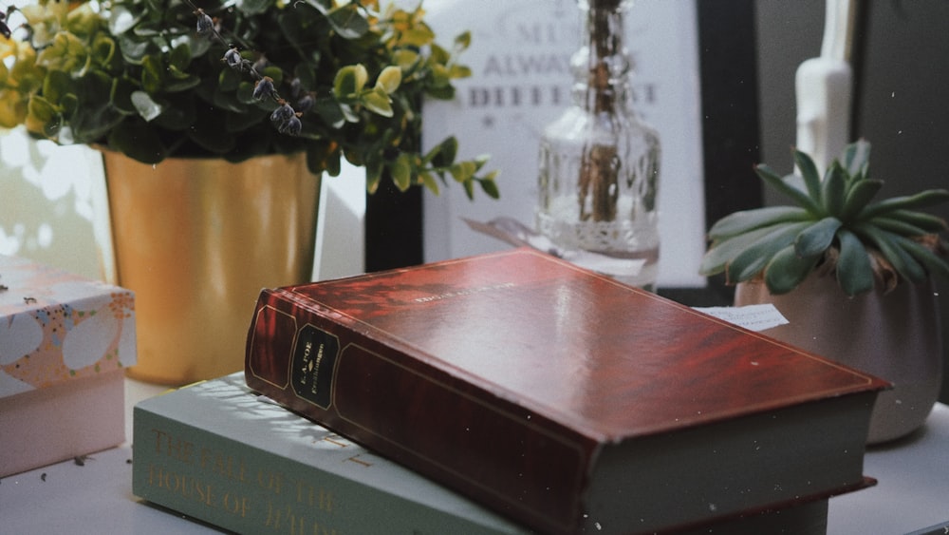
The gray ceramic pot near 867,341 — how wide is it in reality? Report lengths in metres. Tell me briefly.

It's about 0.115 m across.

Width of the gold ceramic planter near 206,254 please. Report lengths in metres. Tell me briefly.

Around 0.123 m across.

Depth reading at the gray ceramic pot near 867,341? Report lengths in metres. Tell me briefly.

Roughly 0.829 m from the viewpoint.

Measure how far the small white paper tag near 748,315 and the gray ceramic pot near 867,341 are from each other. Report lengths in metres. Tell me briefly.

approx 0.064 m

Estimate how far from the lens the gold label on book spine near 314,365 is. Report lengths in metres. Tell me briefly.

That's 0.767 m.

